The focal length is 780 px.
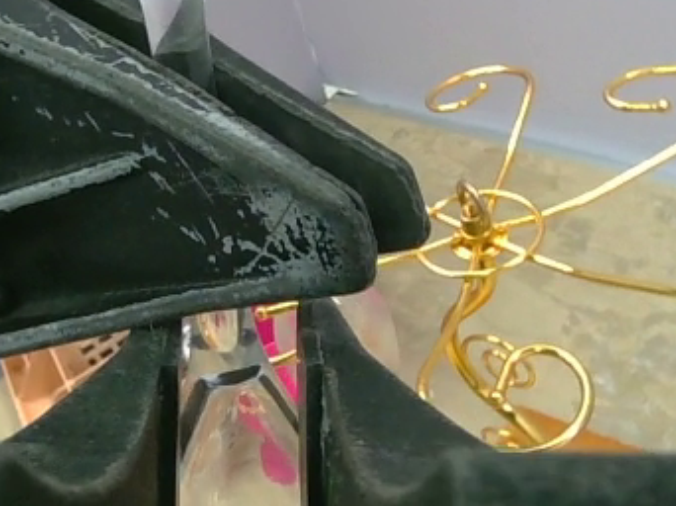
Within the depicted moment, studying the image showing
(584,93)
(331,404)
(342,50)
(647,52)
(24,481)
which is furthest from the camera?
(342,50)

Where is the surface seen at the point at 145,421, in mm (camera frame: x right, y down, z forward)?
(-21, 19, 85)

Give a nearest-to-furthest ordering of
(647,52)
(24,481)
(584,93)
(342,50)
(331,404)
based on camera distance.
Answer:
(24,481), (331,404), (647,52), (584,93), (342,50)

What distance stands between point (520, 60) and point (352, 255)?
818 mm

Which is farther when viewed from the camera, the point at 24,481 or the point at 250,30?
the point at 250,30

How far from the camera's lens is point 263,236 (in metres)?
0.10

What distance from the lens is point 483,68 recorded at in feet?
2.99

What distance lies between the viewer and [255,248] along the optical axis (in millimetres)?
103

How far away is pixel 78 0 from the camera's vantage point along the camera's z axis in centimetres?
11.8

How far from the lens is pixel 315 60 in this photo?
1.11m

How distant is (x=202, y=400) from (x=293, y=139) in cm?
4.6

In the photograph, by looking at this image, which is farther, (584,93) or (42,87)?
(584,93)

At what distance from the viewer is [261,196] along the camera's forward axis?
100 mm

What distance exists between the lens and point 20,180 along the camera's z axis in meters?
0.12

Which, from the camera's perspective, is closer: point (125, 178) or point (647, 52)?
point (125, 178)

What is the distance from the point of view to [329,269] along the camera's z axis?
3.95 inches

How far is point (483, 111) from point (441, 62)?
0.08 m

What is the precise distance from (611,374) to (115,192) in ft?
2.01

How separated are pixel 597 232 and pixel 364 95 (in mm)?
432

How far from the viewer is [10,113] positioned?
113mm

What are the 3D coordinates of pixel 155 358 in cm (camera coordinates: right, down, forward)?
(-2.5, 1.4, 10.4)

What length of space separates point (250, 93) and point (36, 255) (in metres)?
0.04

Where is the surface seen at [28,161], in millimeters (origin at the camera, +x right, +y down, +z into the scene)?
(-48, -14, 115)
